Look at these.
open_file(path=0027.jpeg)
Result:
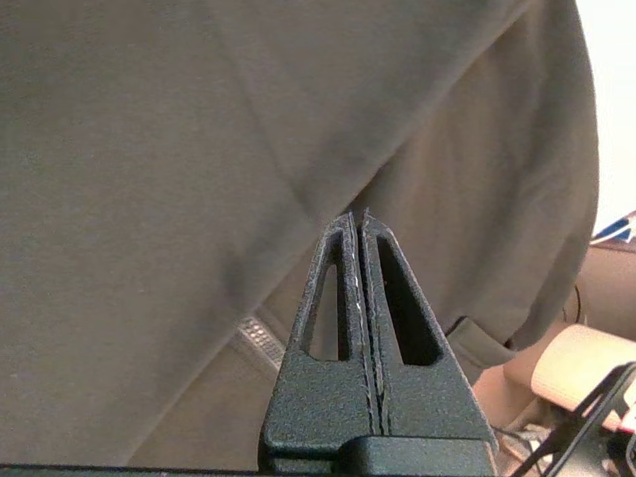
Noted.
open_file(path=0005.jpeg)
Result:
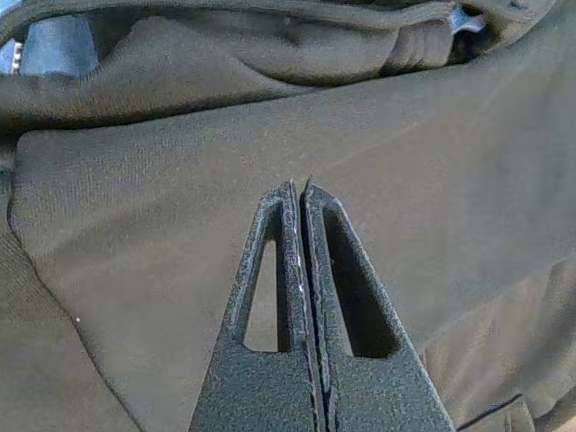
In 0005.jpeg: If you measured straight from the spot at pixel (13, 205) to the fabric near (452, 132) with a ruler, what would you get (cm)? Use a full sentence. The segment joining the spot at pixel (13, 205) and the fabric near (452, 132) has a length of 21 cm.
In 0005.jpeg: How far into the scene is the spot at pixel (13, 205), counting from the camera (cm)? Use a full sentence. The range from the camera to the spot at pixel (13, 205) is 15 cm.
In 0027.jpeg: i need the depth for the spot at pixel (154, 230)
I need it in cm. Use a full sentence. In camera coordinates, the spot at pixel (154, 230) has a depth of 17 cm.
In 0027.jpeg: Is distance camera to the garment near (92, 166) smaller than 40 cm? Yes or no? Yes
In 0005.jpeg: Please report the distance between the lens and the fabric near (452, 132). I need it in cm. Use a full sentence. The z-distance from the camera to the fabric near (452, 132) is 27 cm.
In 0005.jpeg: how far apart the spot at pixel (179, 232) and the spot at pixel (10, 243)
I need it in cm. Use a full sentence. The estimated distance from the spot at pixel (10, 243) to the spot at pixel (179, 232) is 6 cm.
